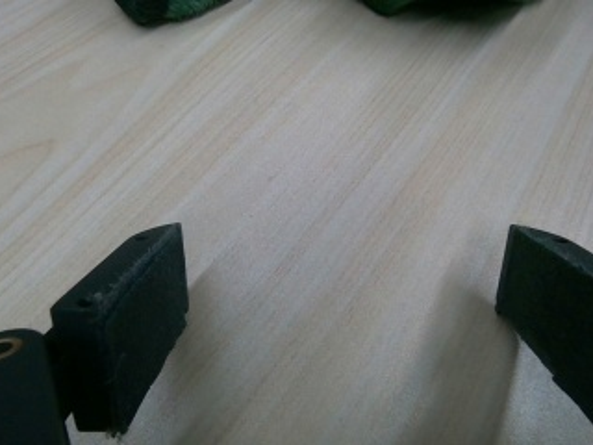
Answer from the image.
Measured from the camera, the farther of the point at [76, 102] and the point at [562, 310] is the point at [76, 102].
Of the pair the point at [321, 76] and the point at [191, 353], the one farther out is the point at [321, 76].
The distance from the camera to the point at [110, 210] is 0.12 metres.
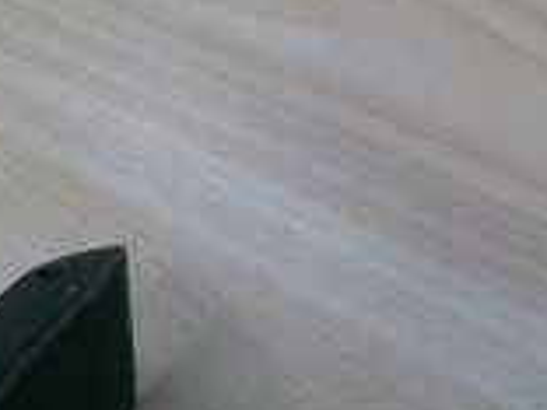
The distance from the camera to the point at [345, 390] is 0.10 metres.
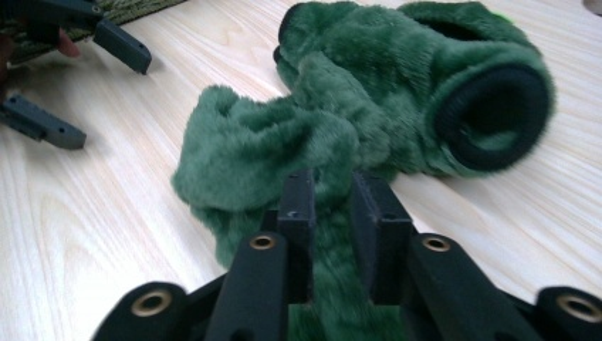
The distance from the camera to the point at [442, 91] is 0.14 metres.
